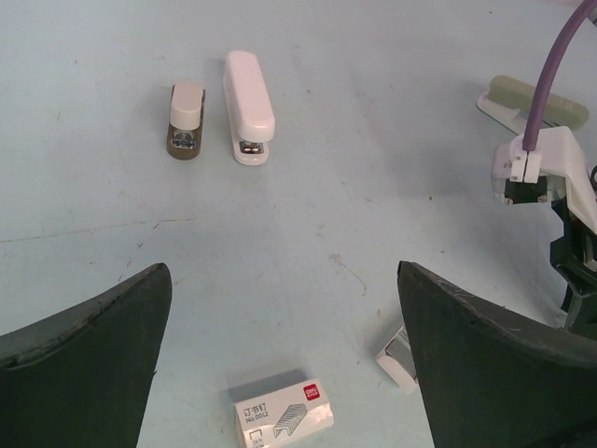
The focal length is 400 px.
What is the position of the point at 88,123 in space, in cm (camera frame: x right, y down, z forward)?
(-17.0, -8.1, 31.8)

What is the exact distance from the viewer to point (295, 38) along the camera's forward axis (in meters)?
0.45

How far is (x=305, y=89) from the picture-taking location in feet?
1.34

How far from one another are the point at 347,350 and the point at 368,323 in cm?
2.8

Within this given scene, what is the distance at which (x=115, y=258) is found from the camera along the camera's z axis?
0.881 feet

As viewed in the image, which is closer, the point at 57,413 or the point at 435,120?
the point at 57,413

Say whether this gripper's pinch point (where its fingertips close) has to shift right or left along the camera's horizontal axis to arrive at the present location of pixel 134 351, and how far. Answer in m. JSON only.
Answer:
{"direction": "left", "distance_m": 0.041}

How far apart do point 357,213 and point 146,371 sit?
0.25m

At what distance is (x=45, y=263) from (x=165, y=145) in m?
0.13

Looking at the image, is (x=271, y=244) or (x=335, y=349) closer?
(x=335, y=349)

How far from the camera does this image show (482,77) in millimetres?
511

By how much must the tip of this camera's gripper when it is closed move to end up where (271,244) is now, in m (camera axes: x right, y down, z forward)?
(-0.015, -0.003, 0.157)

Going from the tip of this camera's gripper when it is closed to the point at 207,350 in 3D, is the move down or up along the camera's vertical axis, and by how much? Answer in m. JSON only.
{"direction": "down", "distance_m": 0.063}

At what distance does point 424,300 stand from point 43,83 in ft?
1.16

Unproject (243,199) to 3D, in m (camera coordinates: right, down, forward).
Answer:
(-0.044, -0.020, 0.321)

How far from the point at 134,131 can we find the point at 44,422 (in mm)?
294

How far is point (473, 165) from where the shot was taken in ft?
1.37

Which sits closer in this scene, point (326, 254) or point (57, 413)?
point (57, 413)

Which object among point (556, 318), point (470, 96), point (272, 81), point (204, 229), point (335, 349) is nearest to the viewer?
point (335, 349)

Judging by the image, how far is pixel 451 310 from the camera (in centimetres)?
10.2

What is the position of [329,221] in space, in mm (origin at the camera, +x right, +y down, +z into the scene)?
(26, -2, 332)

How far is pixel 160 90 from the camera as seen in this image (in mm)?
357

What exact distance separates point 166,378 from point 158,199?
130mm

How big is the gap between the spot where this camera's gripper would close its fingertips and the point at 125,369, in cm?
6.3

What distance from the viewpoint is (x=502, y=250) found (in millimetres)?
368

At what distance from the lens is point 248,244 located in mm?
301

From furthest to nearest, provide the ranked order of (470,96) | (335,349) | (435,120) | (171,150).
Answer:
(470,96) > (435,120) > (171,150) > (335,349)
